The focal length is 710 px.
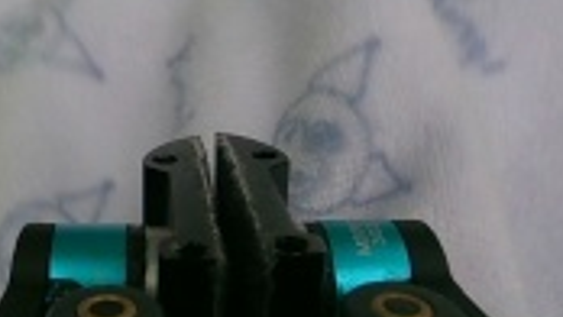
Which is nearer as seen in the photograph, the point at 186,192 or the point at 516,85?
the point at 186,192

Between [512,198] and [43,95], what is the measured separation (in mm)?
101

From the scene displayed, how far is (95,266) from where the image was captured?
0.082 m

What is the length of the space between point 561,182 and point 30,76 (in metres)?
0.117

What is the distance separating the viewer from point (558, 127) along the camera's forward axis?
165 mm

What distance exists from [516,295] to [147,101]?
0.085 m

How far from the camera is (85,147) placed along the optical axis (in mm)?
149

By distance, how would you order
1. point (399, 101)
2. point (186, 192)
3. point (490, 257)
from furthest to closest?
point (399, 101), point (490, 257), point (186, 192)

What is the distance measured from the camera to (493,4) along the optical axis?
0.591ft

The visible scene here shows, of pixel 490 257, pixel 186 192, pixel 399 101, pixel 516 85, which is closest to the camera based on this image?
pixel 186 192

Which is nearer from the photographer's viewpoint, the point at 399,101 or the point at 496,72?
the point at 399,101

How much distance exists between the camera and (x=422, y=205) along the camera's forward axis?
0.434 ft

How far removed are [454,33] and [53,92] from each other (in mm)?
94

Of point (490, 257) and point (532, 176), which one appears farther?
point (532, 176)

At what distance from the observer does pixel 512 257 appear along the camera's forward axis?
130 millimetres

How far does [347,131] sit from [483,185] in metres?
0.026

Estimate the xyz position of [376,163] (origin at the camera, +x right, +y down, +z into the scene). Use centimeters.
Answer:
(1.7, 0.1, 13.8)

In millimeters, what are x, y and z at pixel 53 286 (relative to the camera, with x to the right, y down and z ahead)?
(-27, 15, 80)

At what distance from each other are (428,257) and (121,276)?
3.6cm

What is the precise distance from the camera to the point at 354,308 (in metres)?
0.073

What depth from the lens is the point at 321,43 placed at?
0.521 ft

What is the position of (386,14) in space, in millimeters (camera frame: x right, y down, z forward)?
(22, -32, 165)

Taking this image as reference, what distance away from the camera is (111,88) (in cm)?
16.1
